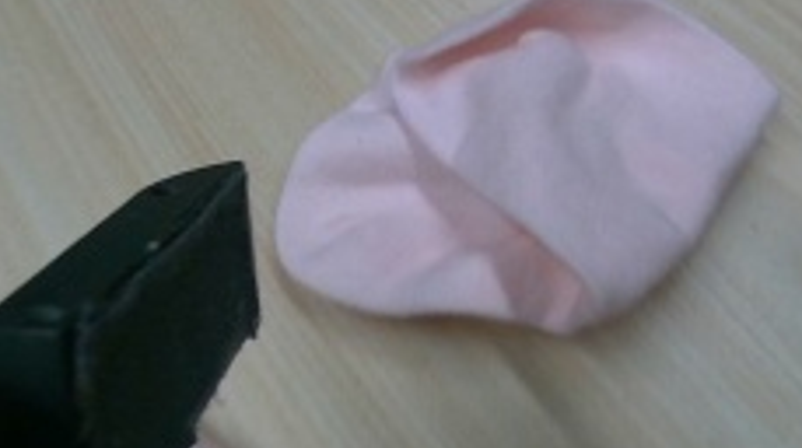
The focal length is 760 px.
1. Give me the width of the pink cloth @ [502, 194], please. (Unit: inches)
4.0 inches
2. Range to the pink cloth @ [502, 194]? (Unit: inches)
6.1 inches
